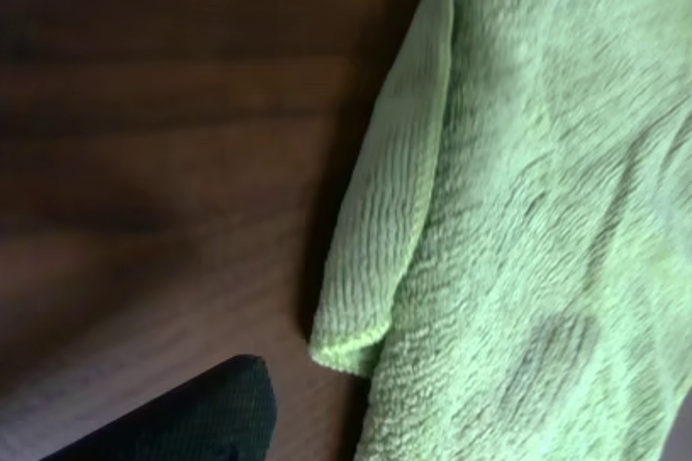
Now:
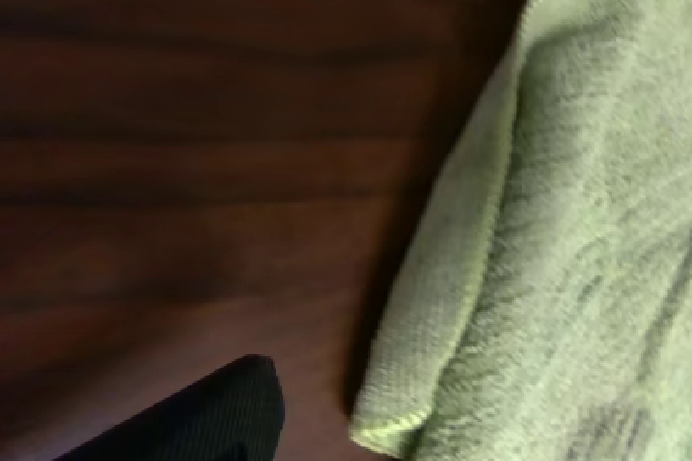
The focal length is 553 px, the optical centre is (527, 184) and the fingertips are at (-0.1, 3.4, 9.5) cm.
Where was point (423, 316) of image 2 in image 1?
[374, 234]
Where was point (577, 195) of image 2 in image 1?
[519, 112]
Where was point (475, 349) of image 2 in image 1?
[428, 265]
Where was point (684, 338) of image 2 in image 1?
[625, 248]
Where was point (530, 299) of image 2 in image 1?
[479, 213]
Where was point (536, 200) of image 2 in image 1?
[480, 115]
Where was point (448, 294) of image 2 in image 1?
[398, 210]
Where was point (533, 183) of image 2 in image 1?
[476, 98]
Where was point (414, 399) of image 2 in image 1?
[372, 315]
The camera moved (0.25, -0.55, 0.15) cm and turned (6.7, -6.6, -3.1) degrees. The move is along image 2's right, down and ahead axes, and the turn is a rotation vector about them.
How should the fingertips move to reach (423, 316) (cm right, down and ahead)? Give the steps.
In image 1: (374, 234)
Lens distortion: small
Without the rotation = (374, 234) rotated by (-6.7, 6.6, 3.1) degrees = (435, 291)
Disparity in y = 291 - 316 = -25 px
Pixels from centre = 291 - 184 = 107 px
Depth = (focal length · move down - pixels from centre · move ahead) / disparity = (553 · (-0.55) - 107 · 0.15) / (-25) = (-304.15 - 16.05) / (-25) = -320.2 / (-25) = 12.8 cm
Right of the camera = (x - centre x) · depth / focal length = (423 - 527) · 12.8 / 553 = -2.4 cm
Down from the camera = (y - centre y) · depth / focal length = (316 - 184) · 12.8 / 553 = 3.1 cm
From the fingertips = (right, down, depth) - fingertips = (-2.4, 3.1, 12.8) - (-0.1, 3.4, 9.5) = (-2.3, -0.3, 3.3) cm
Between the fingers? no
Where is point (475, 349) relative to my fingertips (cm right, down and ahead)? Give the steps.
In image 1: (428, 265)
Lens distortion: small
Without the rotation = (428, 265) rotated by (-6.7, 6.6, 3.1) degrees = (485, 327)
Disparity in y = 327 - 349 = -22 px
Pixels from centre = 327 - 184 = 143 px
Depth = (focal length · move down - pixels from centre · move ahead) / disparity = (553 · (-0.55) - 143 · 0.15) / (-22) = (-304.15 - 21.45) / (-22) = -325.6 / (-22) = 14.8 cm
Right of the camera = (x - centre x) · depth / focal length = (475 - 527) · 14.8 / 553 = -1.4 cm
Down from the camera = (y - centre y) · depth / focal length = (349 - 184) · 14.8 / 553 = 4.4 cm
From the fingertips = (right, down, depth) - fingertips = (-1.4, 4.4, 14.8) - (-0.1, 3.4, 9.5) = (-1.3, 1.0, 5.3) cm
Between the fingers? no
